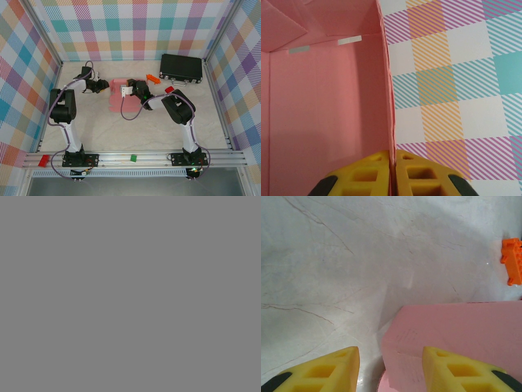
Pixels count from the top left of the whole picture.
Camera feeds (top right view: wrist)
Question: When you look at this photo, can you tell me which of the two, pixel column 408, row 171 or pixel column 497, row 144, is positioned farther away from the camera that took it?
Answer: Pixel column 497, row 144 is further.

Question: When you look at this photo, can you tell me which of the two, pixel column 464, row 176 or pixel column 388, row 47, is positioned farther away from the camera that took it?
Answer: Pixel column 388, row 47 is further.

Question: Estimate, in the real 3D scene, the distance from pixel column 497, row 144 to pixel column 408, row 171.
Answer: About 0.342 m apart.

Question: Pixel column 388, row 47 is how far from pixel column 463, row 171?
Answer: It's about 0.344 m.

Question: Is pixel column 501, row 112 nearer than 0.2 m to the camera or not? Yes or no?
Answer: no

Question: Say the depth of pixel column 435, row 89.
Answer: Its depth is about 0.379 m.

